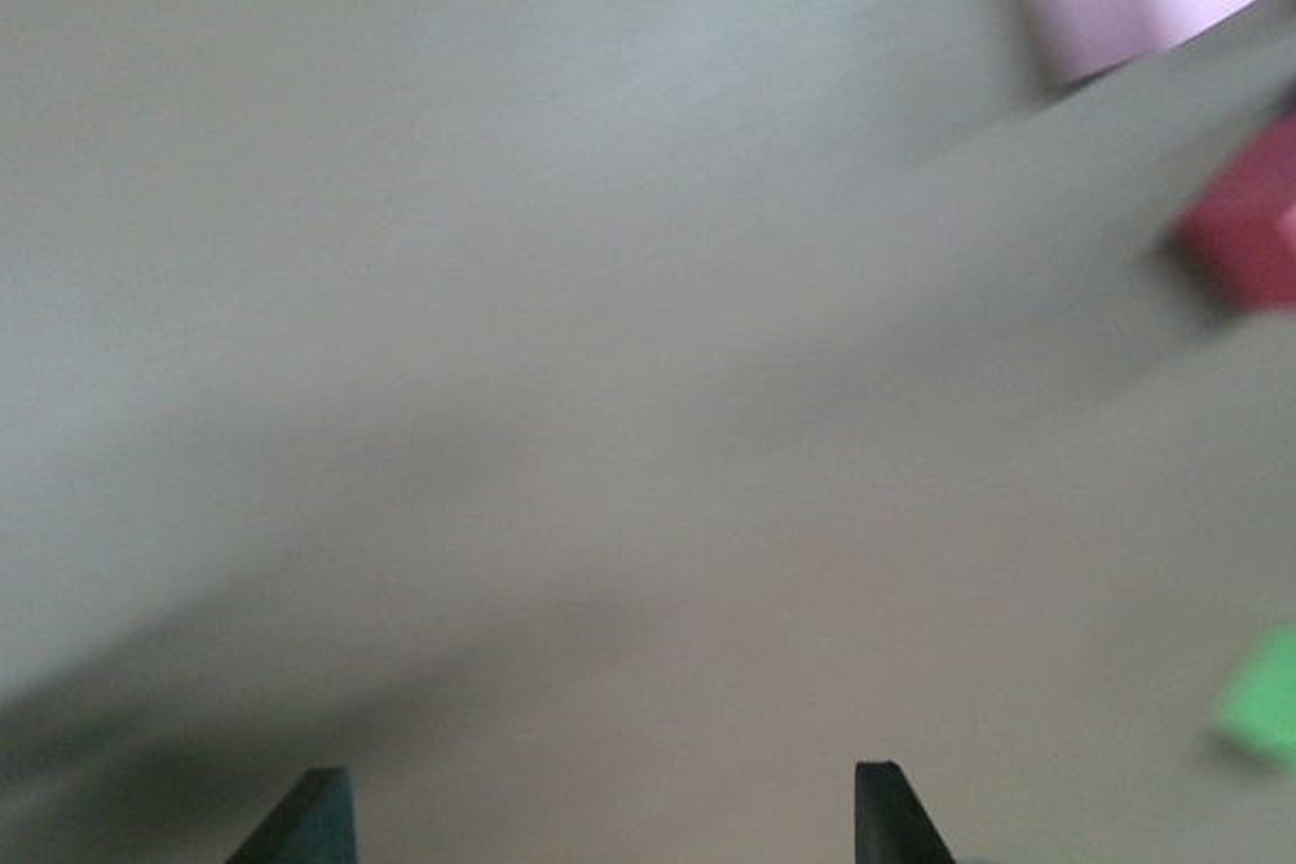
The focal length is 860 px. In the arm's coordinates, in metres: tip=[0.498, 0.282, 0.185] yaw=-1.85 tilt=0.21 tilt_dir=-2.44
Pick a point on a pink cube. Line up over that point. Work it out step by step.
Pink cube: pixel (1277, 221)
Where the gripper would land: (550, 504)
Error right in the picture ≈ 0.291 m
Error up in the picture ≈ 0.110 m
Picture right, in the arm's axes = (cos(yaw), sin(yaw)) = (cos(-1.85), sin(-1.85)) = (-0.276, -0.961)
Picture up, in the arm's axes = (-sin(yaw), cos(yaw)) = (0.961, -0.276)
Move = error right × picture right + error up × picture up = 0.291 × (-0.276, -0.961) + 0.110 × (0.961, -0.276) = (0.025, -0.310) m
New position = tip + move = (0.498, 0.282) + (0.025, -0.310) = (0.523, -0.028) m
Distance to move = √(0.025² + (-0.310)²) = 0.311 m
Lined up before moving (within 0.02 m)? 0.311 ≥ 0.02, so no
